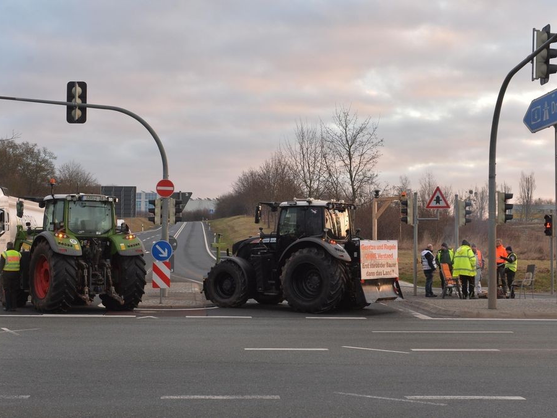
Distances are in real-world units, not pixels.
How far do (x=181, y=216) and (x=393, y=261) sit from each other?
7.36 metres

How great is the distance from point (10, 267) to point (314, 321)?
7.26 m

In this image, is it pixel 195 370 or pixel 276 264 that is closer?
pixel 195 370

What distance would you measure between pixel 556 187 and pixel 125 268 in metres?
11.7

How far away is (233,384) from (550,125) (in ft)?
45.8

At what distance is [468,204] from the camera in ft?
78.7

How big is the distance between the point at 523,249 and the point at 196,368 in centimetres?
3660

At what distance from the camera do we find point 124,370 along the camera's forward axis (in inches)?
363

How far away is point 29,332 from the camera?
13.3 meters

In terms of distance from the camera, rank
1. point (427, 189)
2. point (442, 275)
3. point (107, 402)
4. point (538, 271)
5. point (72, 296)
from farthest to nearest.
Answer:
1. point (427, 189)
2. point (538, 271)
3. point (442, 275)
4. point (72, 296)
5. point (107, 402)

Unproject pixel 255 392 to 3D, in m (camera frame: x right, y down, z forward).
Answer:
(-0.25, 1.97, 7.95)

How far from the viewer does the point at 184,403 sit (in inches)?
290

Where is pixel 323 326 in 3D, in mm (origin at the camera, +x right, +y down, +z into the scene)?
(914, 2364, 14855)

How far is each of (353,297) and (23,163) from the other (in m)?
59.8

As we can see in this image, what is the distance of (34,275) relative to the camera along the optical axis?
1730 centimetres

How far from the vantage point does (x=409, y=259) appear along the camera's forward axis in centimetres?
4061

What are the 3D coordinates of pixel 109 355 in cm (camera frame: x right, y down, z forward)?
(-241, 209, 1050)

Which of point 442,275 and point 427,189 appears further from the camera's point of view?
point 427,189

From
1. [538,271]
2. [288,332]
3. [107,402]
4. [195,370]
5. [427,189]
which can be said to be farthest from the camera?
[427,189]

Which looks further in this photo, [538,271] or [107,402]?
[538,271]

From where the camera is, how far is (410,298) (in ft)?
73.9

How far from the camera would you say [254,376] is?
351 inches

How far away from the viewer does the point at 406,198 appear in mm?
23564
